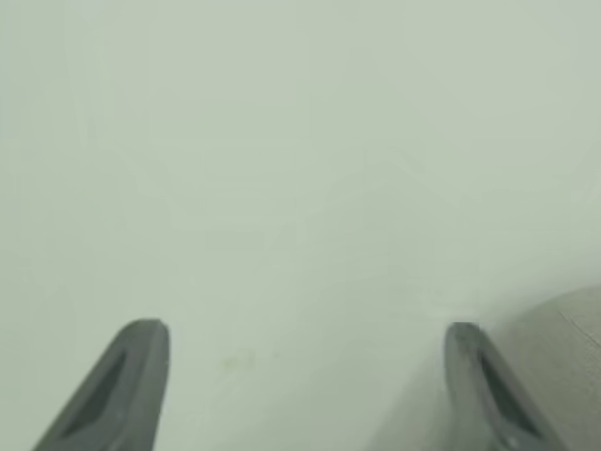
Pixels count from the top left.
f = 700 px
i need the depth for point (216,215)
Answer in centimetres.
59.3 centimetres
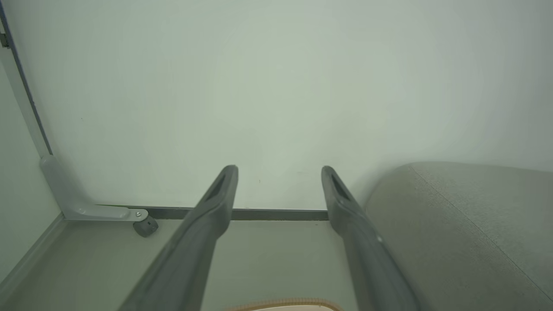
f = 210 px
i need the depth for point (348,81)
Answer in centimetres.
50.4 centimetres
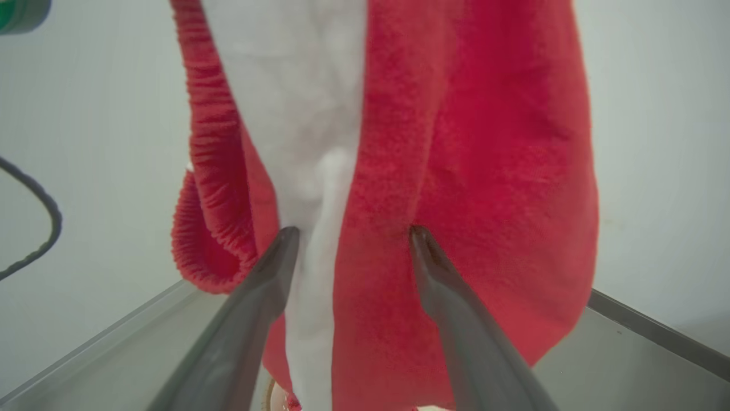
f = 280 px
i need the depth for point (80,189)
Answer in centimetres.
45.2 centimetres
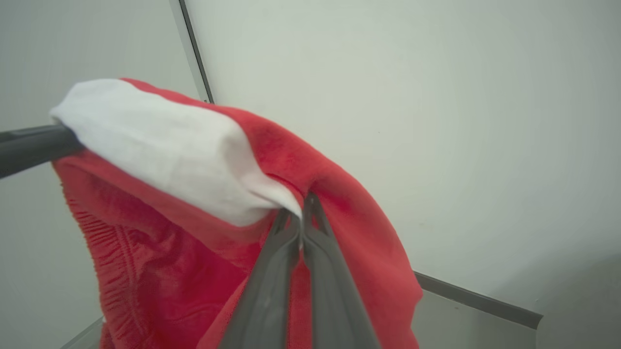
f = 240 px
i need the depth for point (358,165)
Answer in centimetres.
57.3 centimetres
